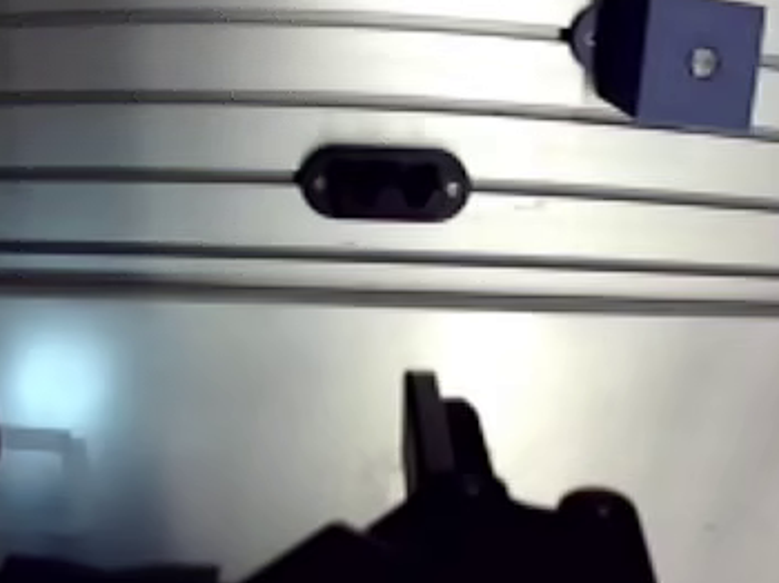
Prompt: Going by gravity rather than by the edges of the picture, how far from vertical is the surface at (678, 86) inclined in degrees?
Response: 88

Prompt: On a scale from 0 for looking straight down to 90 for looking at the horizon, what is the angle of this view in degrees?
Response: 22

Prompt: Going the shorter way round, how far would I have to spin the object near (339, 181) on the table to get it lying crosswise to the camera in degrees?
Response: 5

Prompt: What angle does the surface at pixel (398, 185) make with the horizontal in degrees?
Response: 30

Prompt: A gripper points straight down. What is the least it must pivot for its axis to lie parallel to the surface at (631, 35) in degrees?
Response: 9

